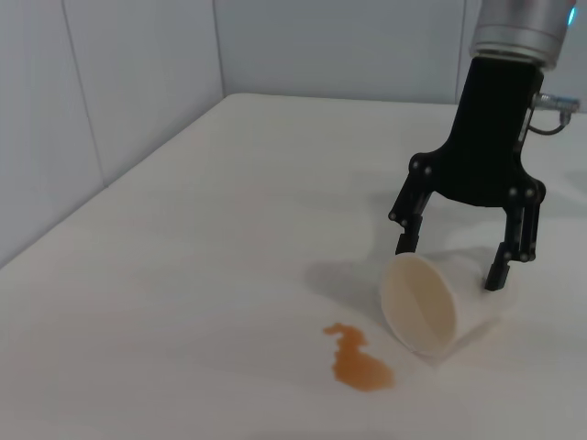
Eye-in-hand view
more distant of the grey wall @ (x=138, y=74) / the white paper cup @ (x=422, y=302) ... The grey wall
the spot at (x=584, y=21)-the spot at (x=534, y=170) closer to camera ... The spot at (x=534, y=170)
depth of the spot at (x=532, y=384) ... 374 millimetres
